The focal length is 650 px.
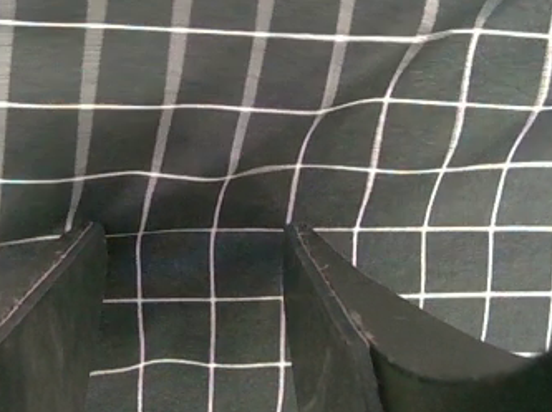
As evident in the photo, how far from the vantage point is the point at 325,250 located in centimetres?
12.3

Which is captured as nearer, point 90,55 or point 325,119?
point 90,55

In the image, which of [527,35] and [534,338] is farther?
[534,338]

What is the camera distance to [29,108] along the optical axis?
0.410 feet

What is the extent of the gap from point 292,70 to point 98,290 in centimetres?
6.4

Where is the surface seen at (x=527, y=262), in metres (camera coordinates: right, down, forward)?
(0.065, 0.014, 0.177)

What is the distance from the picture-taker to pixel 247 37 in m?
0.133

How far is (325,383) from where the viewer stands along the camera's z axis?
9.8 centimetres

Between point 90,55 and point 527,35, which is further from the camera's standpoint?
point 527,35

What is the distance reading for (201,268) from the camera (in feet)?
0.500

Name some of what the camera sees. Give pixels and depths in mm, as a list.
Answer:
- cloth (357, 4): 136 mm

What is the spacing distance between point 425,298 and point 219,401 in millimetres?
59

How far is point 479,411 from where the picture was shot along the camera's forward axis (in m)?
0.048

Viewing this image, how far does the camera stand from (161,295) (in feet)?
0.499

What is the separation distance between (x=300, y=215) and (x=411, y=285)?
0.037 metres

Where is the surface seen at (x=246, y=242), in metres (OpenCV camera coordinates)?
(-0.007, 0.008, 0.153)

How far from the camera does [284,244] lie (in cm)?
15.5

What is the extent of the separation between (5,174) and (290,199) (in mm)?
63
